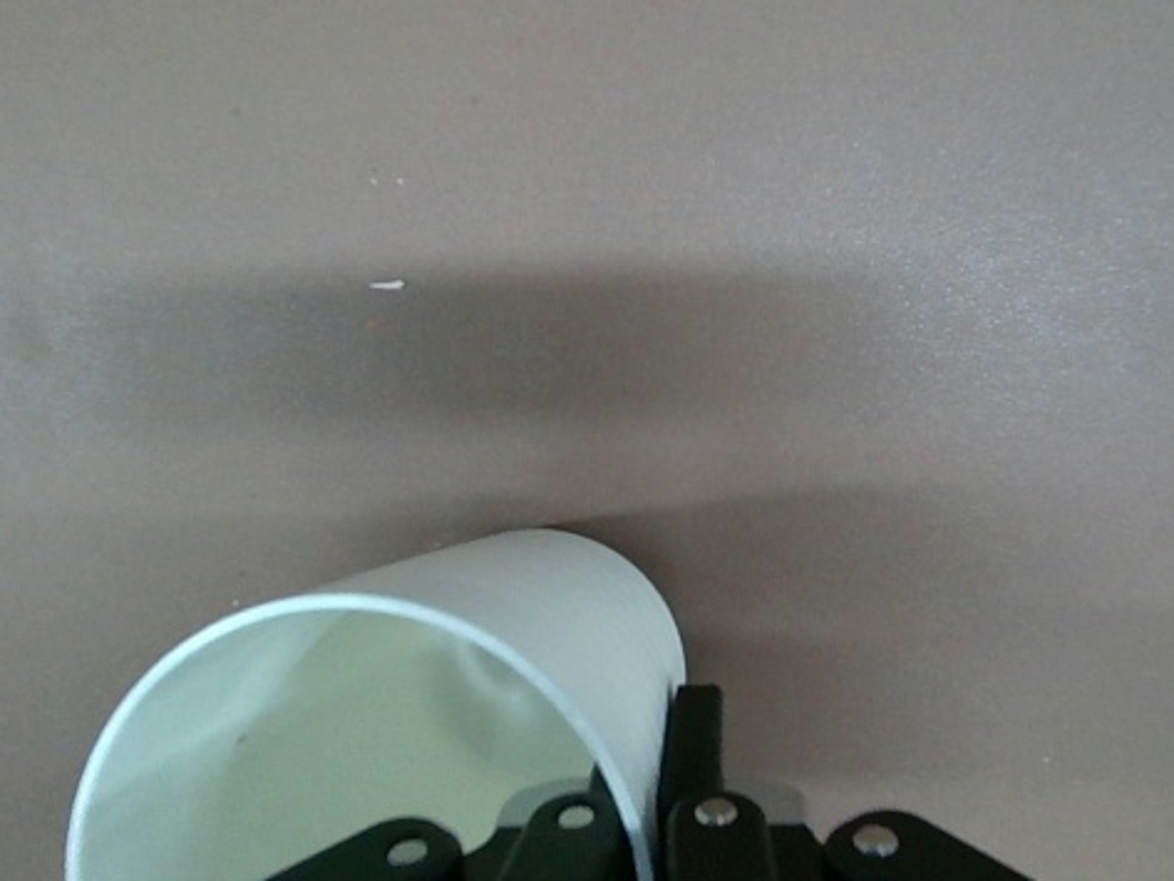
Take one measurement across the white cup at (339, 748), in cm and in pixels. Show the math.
Physical size ≈ 7.0 cm
Opposite edges: (93, 752), (662, 744)
Size in pixels = √((662 - 93)² + (752 - 744)²) = 569 px
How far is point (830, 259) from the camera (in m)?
0.18
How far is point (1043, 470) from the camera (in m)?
0.19
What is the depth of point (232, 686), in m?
0.14
